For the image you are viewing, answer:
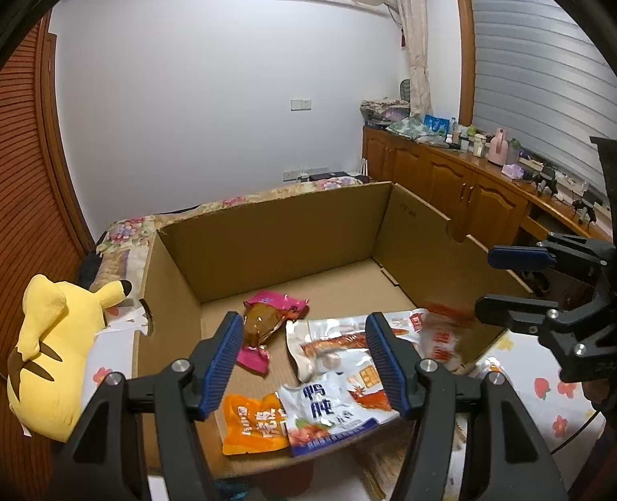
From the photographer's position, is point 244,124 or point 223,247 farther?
point 244,124

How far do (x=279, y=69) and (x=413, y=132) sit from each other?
1090mm

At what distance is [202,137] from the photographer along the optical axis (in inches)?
61.40

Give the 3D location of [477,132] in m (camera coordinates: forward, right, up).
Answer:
(1.311, 1.219, 0.850)

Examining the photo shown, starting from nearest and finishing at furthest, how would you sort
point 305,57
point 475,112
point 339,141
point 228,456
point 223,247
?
point 228,456 → point 223,247 → point 475,112 → point 305,57 → point 339,141

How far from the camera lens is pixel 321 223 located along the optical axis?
0.307 metres

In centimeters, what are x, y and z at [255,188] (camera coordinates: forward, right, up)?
(197.5, -43.6, 51.8)

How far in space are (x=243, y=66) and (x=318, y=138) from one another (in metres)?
0.864

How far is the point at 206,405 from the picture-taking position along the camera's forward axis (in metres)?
0.063

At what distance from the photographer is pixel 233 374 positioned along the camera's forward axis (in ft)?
0.746

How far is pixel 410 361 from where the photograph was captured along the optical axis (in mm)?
79

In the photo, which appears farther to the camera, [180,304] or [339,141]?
[339,141]

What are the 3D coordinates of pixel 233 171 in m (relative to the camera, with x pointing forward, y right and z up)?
(1.816, -0.594, 0.622)

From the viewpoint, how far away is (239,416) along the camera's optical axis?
0.595 feet

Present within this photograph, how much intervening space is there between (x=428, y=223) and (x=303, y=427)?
0.823ft

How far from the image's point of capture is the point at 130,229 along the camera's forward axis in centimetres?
93.2

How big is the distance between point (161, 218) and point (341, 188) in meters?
1.080

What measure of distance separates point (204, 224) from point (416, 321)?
26.4 centimetres

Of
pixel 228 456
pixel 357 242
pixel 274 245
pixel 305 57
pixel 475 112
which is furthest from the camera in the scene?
pixel 305 57

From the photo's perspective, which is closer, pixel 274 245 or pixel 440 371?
pixel 440 371

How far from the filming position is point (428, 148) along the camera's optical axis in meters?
1.381

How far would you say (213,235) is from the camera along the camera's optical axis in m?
0.260

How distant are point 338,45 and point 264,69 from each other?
657 mm
